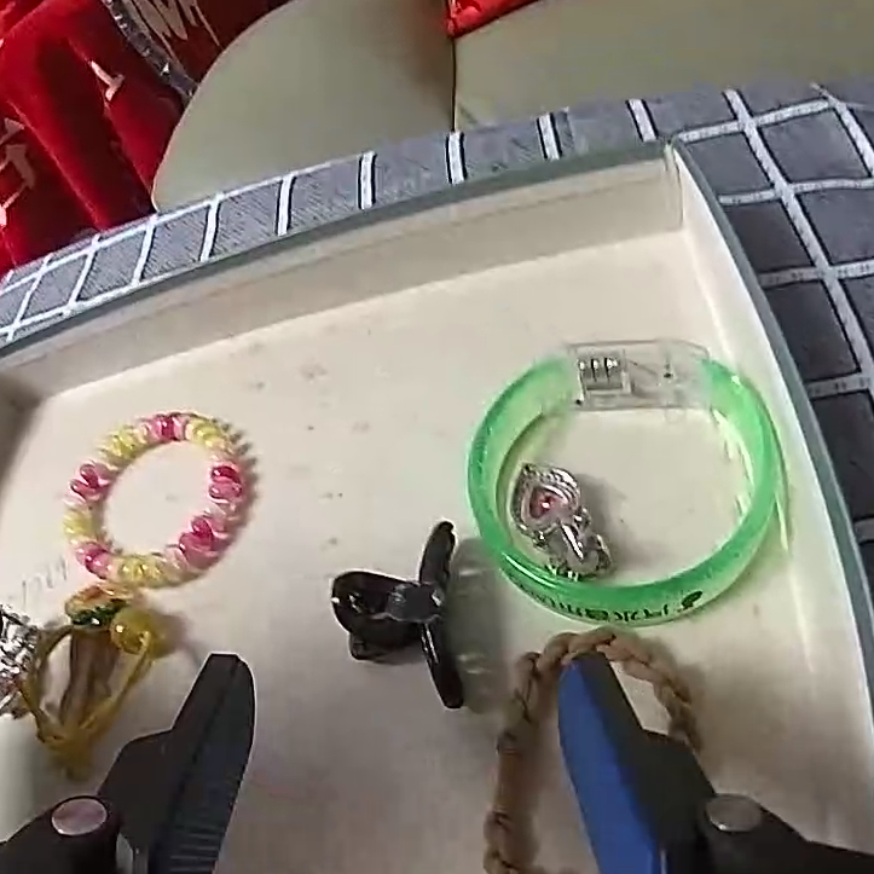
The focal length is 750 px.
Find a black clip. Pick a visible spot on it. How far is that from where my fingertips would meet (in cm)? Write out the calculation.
Where the fingertips would meet: pixel (407, 694), depth ≈ 12.9 cm
Black clip: pixel (385, 613), depth ≈ 16.3 cm
Forward = object depth - fingertip depth = 16.3 - 12.9 = 3.4 cm
Right of the fingertips ≈ -0.5 cm
Down from the fingertips ≈ -0.9 cm
Total distance = sqrt(forward^2 + right^2 + down^2) = sqrt(3.4^2 + (-0.5)^2 + (-0.9)^2) = 3.6 cm
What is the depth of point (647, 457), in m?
0.180
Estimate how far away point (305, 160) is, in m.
0.476
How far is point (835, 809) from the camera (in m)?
0.118
